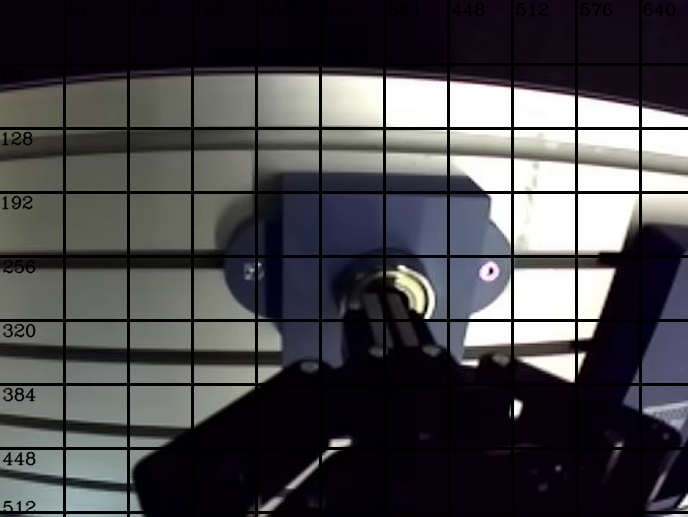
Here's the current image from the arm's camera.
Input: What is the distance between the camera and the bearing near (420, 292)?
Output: Approx. 7.4 inches.
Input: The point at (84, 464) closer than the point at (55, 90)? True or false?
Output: False.
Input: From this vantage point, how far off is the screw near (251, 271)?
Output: Approx. 8.0 inches.
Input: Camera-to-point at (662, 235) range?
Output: Approx. 8.4 inches.
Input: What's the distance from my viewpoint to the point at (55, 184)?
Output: Approx. 7.3 inches.
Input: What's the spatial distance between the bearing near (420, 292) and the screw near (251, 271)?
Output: Approx. 2.6 inches.
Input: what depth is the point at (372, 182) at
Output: Approx. 7.4 inches.
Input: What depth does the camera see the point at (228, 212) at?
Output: Approx. 7.9 inches.
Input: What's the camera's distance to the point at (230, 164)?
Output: Approx. 7.6 inches.
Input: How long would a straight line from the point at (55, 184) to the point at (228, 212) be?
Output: Approx. 2.8 inches.
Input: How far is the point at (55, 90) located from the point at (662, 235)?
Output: Approx. 10.4 inches.
